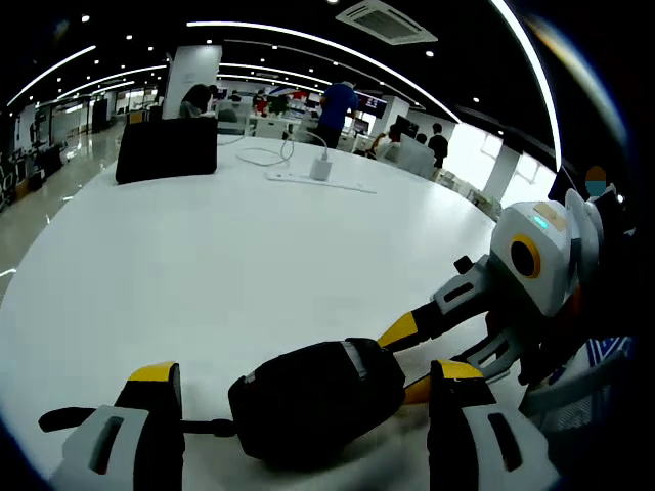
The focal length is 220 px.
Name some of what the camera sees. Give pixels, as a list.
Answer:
- black strap [207,428]

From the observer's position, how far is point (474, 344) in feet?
0.70

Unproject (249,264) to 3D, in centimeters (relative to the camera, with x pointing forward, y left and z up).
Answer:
(22.5, 7.1, -0.6)

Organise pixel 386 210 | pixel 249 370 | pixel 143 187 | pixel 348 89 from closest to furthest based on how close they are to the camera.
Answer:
pixel 249 370 → pixel 143 187 → pixel 386 210 → pixel 348 89

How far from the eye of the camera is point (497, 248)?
4.45 inches

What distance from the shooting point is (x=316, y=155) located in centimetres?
76.9

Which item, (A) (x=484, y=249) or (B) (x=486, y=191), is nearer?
(A) (x=484, y=249)

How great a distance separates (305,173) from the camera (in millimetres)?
534

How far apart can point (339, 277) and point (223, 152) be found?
0.53 m

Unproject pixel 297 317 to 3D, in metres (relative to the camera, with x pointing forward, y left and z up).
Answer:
(0.189, 0.016, -0.053)

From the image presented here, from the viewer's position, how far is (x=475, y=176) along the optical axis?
13.603 feet

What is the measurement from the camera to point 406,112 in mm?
4879

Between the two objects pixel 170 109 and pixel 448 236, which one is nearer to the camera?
pixel 448 236

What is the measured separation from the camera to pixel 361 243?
1.055 ft

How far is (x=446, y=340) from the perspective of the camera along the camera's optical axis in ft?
0.69

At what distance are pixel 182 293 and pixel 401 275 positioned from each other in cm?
26.7

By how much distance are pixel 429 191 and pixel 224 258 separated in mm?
1023

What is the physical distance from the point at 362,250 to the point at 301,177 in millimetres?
276
